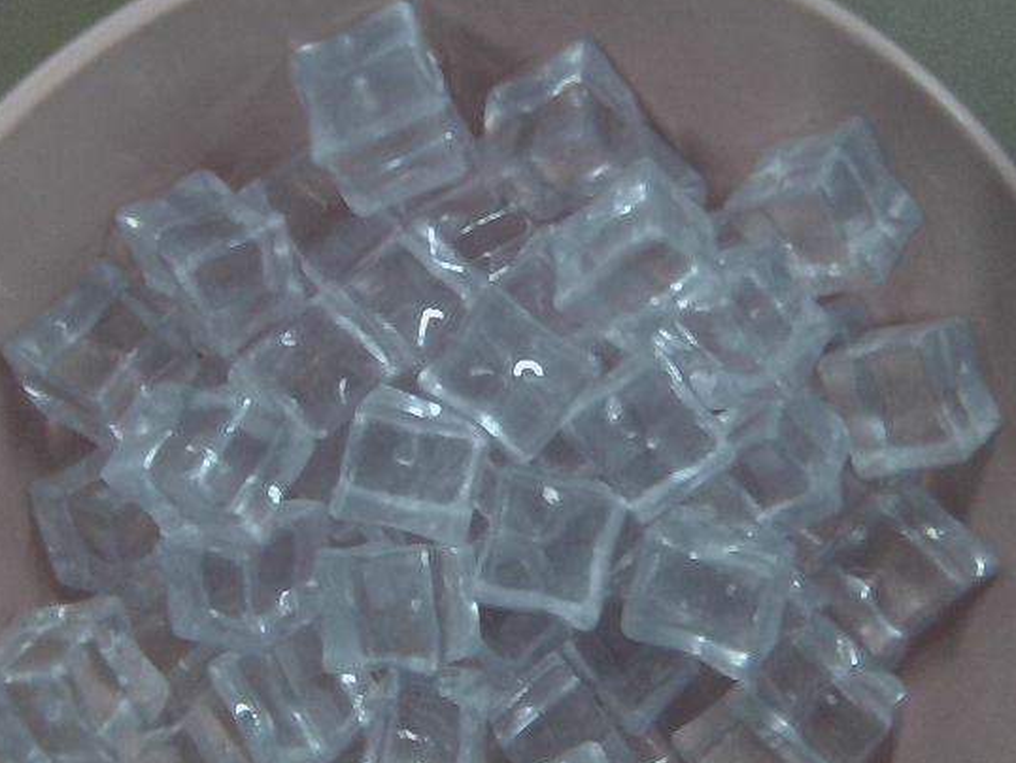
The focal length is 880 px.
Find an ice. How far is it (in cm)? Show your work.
Position in the image: (907, 386)
Edge pixels: (887, 327), (933, 465)
Size in pixels = √((933 − 887)² + (465 − 327)²) = 145 px
True size ≈ 2.7 cm
Distance = focal length × true size / size in pixels = 880 × 2.7 / 145 = 16.4 cm
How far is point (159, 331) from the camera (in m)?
0.15
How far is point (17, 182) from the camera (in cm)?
12.4
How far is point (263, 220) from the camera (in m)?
0.15
